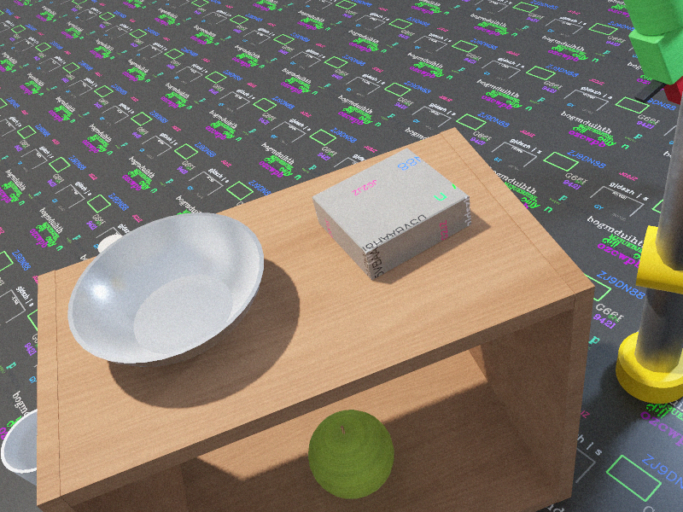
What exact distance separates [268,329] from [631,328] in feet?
1.505

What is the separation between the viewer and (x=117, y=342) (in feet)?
1.447

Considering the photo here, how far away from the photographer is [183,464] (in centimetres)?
69.5

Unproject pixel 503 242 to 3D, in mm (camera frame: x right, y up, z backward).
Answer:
(109, 9, -459)

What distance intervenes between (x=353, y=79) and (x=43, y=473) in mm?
930

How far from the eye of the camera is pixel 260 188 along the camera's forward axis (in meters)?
1.022

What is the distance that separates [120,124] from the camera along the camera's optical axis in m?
1.233

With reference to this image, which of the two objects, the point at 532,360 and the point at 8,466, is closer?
the point at 532,360

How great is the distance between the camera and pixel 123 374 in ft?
1.437

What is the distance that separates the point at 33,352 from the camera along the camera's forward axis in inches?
34.09

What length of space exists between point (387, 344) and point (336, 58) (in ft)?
3.088

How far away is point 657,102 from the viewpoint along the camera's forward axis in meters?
0.993

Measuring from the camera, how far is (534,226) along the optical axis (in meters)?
0.463

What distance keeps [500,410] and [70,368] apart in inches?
16.16

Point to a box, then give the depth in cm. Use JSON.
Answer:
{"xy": [392, 212], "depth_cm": 46.0}

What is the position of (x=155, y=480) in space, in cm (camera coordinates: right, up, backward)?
(-16.0, -19.2, -58.6)

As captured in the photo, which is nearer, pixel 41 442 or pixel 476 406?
pixel 41 442

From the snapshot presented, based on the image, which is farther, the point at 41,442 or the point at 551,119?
the point at 551,119
